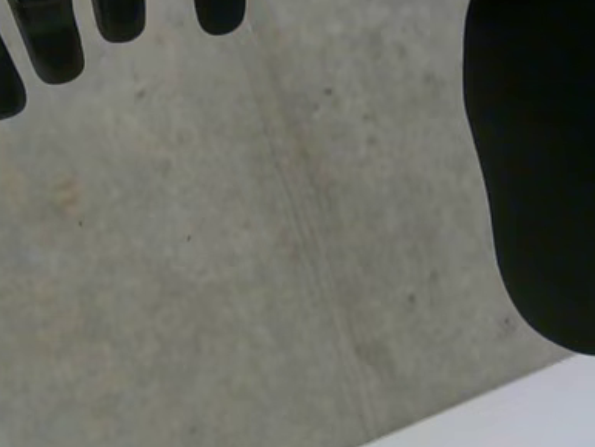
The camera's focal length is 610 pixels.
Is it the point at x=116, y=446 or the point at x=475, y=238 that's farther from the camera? point at x=475, y=238
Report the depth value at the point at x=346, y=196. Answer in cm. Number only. 74.1
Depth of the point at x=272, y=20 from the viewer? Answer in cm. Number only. 71.0
